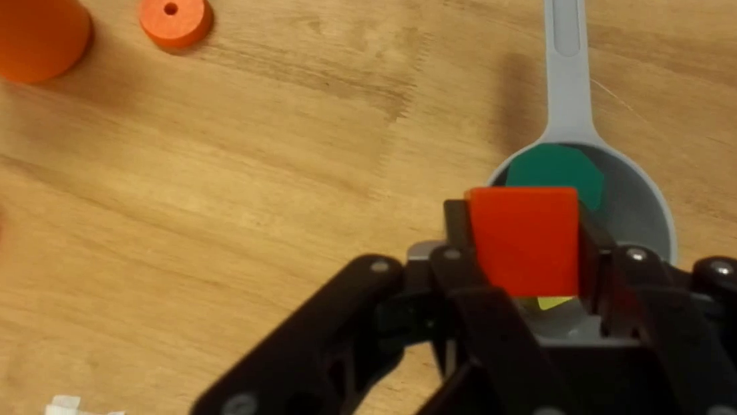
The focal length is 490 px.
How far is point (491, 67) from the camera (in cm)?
27.8
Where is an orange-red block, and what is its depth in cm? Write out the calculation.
Location: (525, 218)
Edge pixels: (522, 187), (522, 296)
Size in pixels = 296 − 187 = 109 px
True size ≈ 3.4 cm
Distance = focal length × true size ÷ size in pixels = 490 × 3.4 ÷ 109 = 15.3 cm
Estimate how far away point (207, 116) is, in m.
0.267
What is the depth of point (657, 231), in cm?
20.7
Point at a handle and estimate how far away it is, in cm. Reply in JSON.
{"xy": [569, 123], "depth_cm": 21.1}
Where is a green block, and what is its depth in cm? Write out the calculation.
Location: (551, 165)
Edge pixels: (514, 159), (603, 185)
Size in pixels = √((603 − 514)² + (185 − 159)²) = 93 px
True size ≈ 3.6 cm
Distance = focal length × true size ÷ size in pixels = 490 × 3.6 ÷ 93 = 19.0 cm
